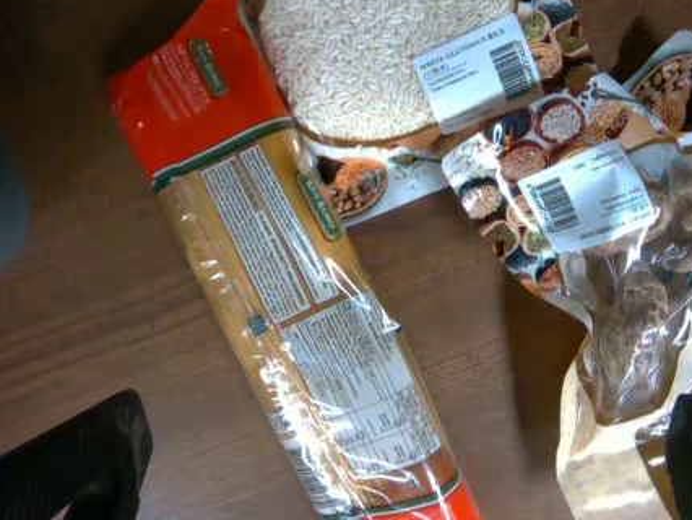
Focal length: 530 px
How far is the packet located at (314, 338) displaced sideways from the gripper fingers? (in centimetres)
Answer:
left: 4.3 cm
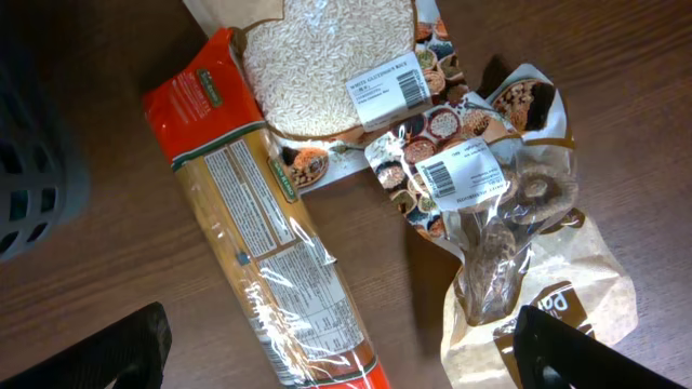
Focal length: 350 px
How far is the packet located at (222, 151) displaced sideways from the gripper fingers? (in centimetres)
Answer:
left: 7.8 cm
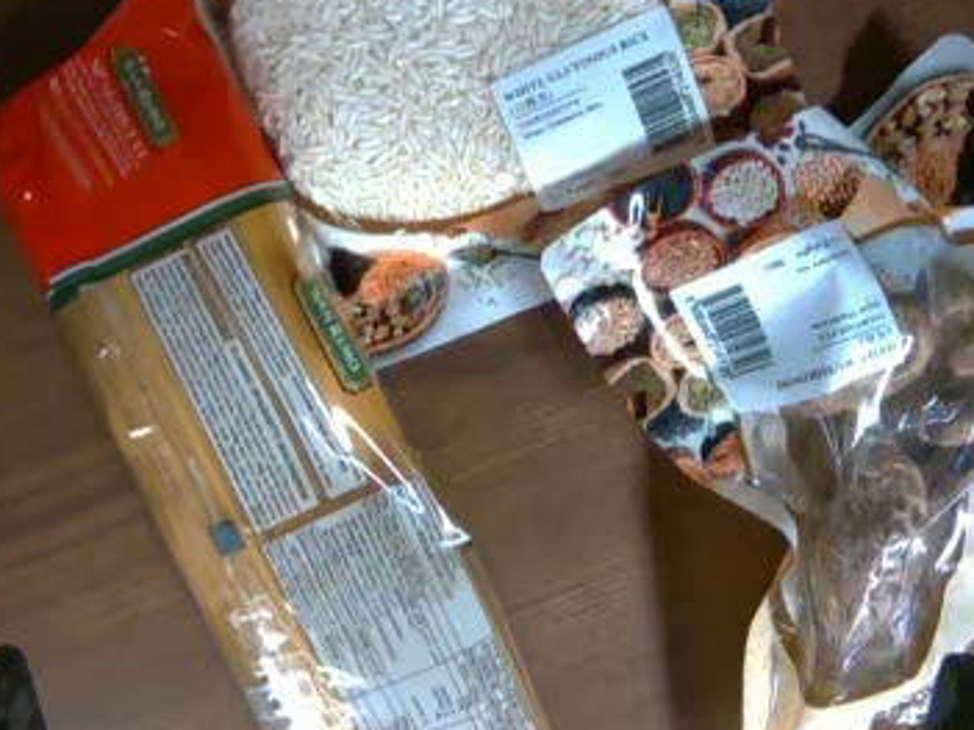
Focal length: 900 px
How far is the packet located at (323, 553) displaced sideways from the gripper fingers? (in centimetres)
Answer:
left: 4.3 cm
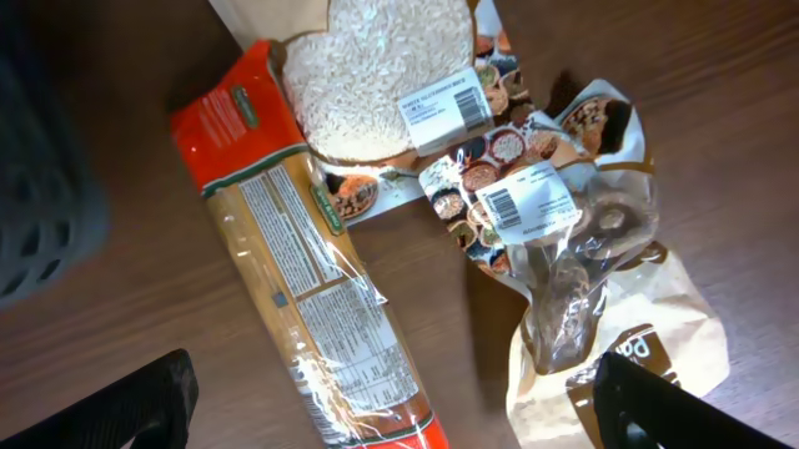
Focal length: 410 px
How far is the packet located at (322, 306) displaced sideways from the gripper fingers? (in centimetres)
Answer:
left: 4.4 cm
